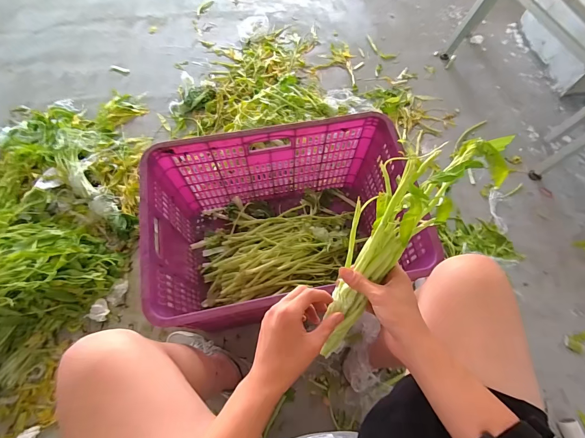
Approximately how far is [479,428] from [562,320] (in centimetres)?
89.6

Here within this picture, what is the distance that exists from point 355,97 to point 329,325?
113.1cm

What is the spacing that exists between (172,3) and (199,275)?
1309 millimetres

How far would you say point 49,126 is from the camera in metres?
1.129

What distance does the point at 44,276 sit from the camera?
0.870 m

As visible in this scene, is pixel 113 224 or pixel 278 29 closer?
pixel 113 224

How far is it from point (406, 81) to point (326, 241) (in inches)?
35.22

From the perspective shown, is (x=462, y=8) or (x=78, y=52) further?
(x=462, y=8)

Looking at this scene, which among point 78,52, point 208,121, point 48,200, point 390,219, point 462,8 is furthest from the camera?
point 462,8

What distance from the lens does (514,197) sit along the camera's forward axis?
42.30 inches

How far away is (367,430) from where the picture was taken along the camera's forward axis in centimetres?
43.7

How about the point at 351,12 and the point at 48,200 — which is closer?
the point at 48,200

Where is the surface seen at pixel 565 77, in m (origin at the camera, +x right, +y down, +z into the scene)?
(1.158, -0.602, 1.313)

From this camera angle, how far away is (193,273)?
941 mm

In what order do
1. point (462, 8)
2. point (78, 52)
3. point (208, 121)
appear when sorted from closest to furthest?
1. point (208, 121)
2. point (78, 52)
3. point (462, 8)

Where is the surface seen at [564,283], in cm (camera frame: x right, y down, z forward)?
(85.4, 20.2, 97.1)

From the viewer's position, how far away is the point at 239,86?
1285 millimetres

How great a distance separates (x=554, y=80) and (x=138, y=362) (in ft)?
6.030

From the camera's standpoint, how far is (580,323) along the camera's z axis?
0.945 meters

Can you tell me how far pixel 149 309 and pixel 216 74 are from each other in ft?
3.541

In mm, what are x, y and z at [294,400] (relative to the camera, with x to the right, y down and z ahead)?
(5, 504, 860)

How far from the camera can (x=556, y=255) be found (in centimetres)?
104.5

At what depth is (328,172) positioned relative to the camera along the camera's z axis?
0.986 metres
